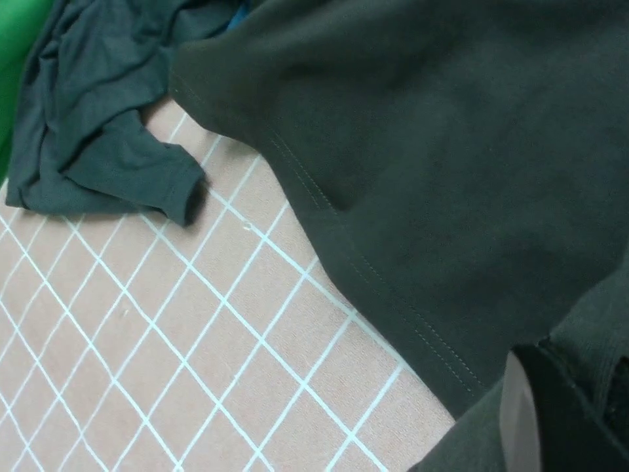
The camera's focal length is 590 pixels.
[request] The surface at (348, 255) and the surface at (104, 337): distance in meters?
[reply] 0.205 m
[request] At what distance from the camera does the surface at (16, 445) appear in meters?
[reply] 0.449 m
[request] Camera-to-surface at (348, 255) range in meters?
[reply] 0.314 m
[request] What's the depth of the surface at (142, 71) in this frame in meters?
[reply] 0.432 m
